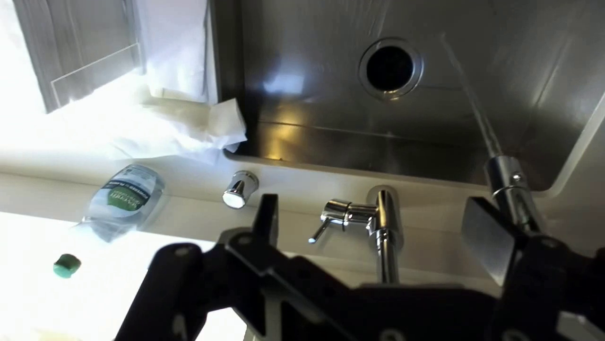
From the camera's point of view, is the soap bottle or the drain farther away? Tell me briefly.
I'd go with the drain.
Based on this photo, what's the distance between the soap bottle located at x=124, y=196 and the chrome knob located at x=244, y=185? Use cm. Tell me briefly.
19.3 cm or so.
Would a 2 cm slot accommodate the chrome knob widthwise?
no
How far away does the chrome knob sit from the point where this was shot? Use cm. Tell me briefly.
59.4 cm, roughly.
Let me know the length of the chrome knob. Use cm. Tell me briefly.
Around 7.3 cm long.
